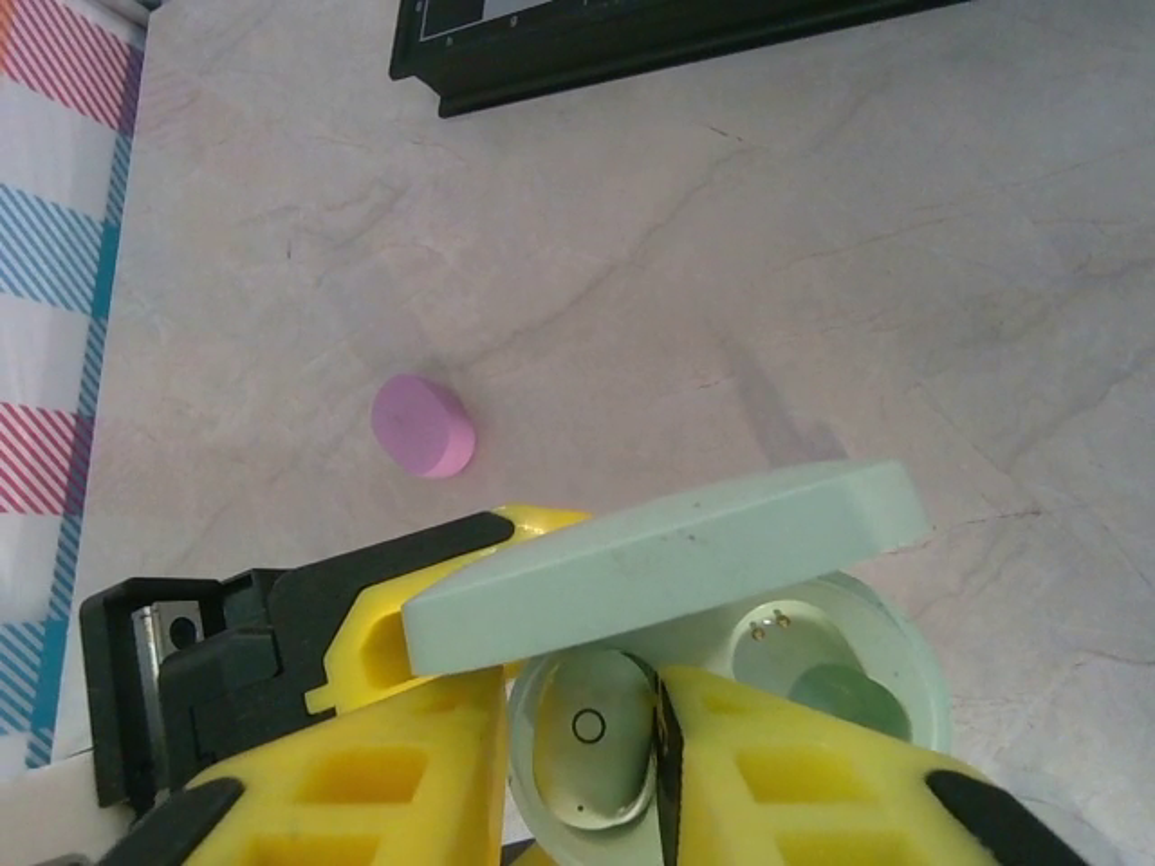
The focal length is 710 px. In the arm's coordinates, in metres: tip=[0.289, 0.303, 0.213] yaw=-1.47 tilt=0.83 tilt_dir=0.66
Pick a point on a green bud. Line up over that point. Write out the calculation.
Green bud: at (840, 697)
Spot straight below the gripper: (592, 699)
Offset right in the image ≈ 0.029 m
Offset up in the image ≈ 0.000 m
Image right, in the arm's axes = (cos(yaw), sin(yaw)) = (cos(-1.47), sin(-1.47)) = (0.101, -0.995)
Image up, in the arm's axes = (-sin(yaw), cos(yaw)) = (0.995, 0.101)
Move = offset right · image right + offset up · image up = 0.029 · (0.101, -0.995) + 0.000 · (0.995, 0.101) = (0.003, -0.029) m
Target = tip + move = (0.289, 0.303) + (0.003, -0.029) = (0.292, 0.274) m
Distance to move = √(0.003² + (-0.029)²) = 0.029 m
Already lined up (within 0.02 m)? 0.029 ≥ 0.02, so no
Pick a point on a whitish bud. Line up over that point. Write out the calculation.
Whitish bud: at (591, 758)
Spot straight below the gripper: (592, 699)
Offset right in the image ≈ -0.001 m
Offset up in the image ≈ -0.008 m
Image right, in the arm's axes = (cos(yaw), sin(yaw)) = (cos(-1.47), sin(-1.47)) = (0.101, -0.995)
Image up, in the arm's axes = (-sin(yaw), cos(yaw)) = (0.995, 0.101)
Move = offset right · image right + offset up · image up = -0.001 · (0.101, -0.995) + (-0.008) · (0.995, 0.101) = (-0.008, 0.000) m
Target = tip + move = (0.289, 0.303) + (-0.008, 0.000) = (0.281, 0.303) m
Distance to move = √((-0.008)² + 0.000²) = 0.008 m
Already lined up (within 0.02 m)? 0.008 < 0.02, so yes
